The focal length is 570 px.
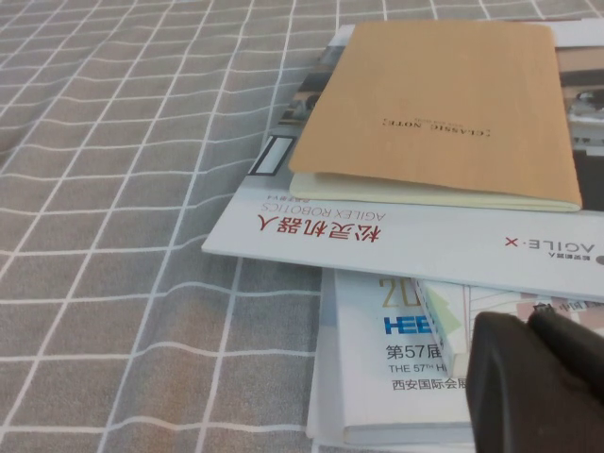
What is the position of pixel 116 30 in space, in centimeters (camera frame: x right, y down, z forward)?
(-20.1, -22.7, 64.4)

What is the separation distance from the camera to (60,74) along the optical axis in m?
0.572

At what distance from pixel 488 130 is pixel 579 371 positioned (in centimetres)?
23.5

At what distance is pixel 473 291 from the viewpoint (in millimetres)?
247

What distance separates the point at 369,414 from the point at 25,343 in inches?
7.34

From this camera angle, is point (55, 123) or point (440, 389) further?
point (55, 123)

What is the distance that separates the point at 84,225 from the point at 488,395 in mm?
324

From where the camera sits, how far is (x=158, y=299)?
0.314 meters

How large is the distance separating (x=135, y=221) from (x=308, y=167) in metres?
0.136

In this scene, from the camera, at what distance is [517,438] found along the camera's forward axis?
2.81 inches

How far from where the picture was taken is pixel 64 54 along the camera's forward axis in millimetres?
611

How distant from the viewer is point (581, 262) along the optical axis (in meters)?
0.244

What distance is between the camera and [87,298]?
12.66 inches

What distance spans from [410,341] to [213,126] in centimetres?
26.3

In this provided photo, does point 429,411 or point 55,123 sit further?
point 55,123

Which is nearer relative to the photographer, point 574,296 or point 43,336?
point 574,296

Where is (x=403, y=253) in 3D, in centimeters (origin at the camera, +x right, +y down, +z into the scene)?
(4.9, 0.9, 26.4)

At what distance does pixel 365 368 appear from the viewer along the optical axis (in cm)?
24.4

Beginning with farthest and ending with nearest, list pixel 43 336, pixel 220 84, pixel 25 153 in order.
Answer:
pixel 220 84 > pixel 25 153 > pixel 43 336

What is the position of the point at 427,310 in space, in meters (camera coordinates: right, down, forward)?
(0.059, 0.034, 0.255)

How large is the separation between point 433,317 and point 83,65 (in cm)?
47.3

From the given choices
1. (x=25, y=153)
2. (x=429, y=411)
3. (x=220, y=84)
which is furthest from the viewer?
(x=220, y=84)

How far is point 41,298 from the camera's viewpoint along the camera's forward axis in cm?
32.7
